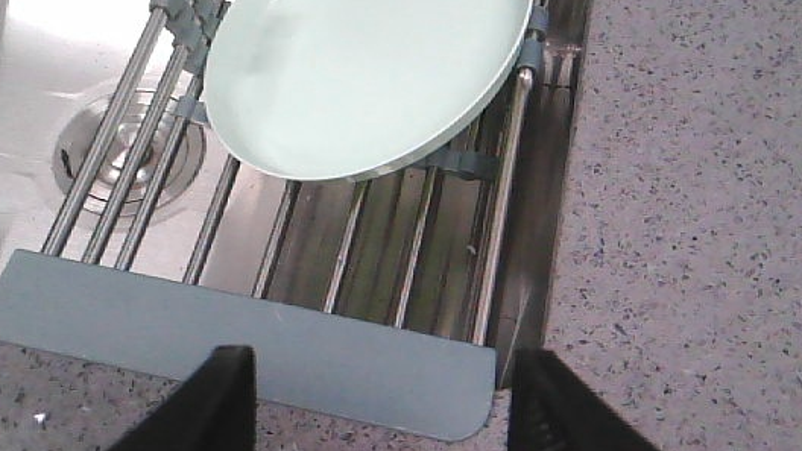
- In the gripper's own coordinates, how far up or down is the plate at <369, 28> from its approach axis?
- up by 1.9 cm
- How far the fingers are from the rack at <298, 357>?
- 15.9 cm
- My fingers vs the plate at <369, 28>: how far apart, left to right?
- left by 0.9 cm
- Forward gap along the approach axis between gripper tips and the plate at <369, 28>?
- 32.5 cm
